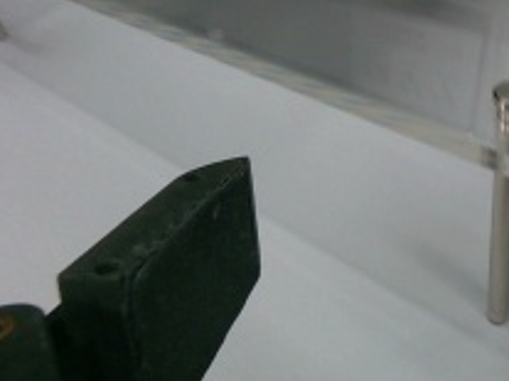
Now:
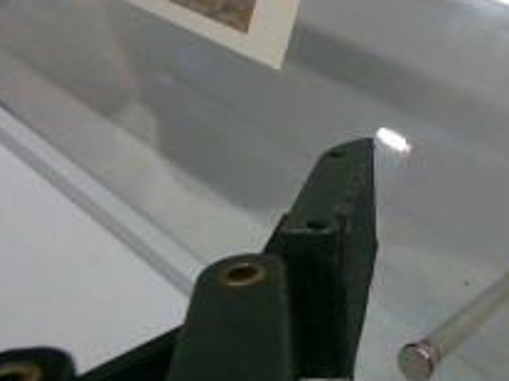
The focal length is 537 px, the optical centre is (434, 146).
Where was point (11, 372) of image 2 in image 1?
on the gripper
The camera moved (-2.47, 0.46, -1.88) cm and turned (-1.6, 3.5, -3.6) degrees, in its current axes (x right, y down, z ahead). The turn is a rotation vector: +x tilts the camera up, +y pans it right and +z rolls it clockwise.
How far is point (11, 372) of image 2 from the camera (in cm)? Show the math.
In image 1: it moves with the camera, so can't triangulate
Depth by eye ≈ 5.6 cm
